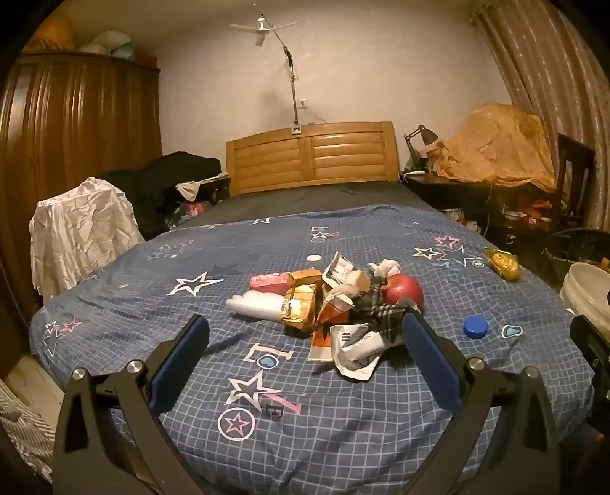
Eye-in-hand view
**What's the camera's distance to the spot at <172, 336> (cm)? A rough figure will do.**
It's 34 centimeters away.

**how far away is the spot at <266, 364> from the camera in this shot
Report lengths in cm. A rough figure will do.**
About 28 centimeters from the camera.

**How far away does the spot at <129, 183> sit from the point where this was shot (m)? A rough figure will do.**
That's 1.43 meters.

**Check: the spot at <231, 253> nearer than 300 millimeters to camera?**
no

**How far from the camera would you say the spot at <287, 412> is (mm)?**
The camera is 196 millimeters from the spot at <287, 412>.

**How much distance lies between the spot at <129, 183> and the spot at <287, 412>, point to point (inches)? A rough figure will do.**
approx 80 inches

